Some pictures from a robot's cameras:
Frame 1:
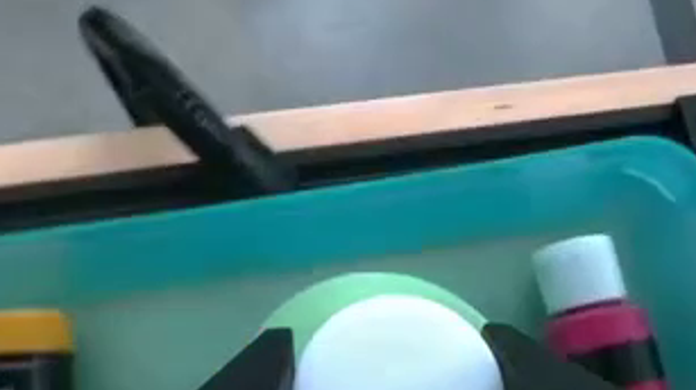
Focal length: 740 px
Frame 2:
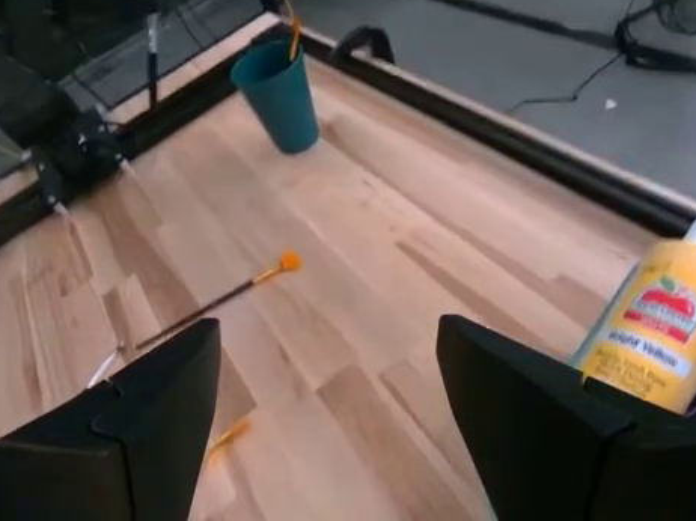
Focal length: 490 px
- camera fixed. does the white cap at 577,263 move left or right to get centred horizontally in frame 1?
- left
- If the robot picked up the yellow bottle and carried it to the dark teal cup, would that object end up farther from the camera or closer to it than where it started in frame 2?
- farther
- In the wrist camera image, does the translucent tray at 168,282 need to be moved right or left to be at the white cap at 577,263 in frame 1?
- right
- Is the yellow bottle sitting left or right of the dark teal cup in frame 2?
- right
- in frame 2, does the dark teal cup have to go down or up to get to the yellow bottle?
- down
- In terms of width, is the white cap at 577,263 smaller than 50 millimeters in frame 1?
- yes
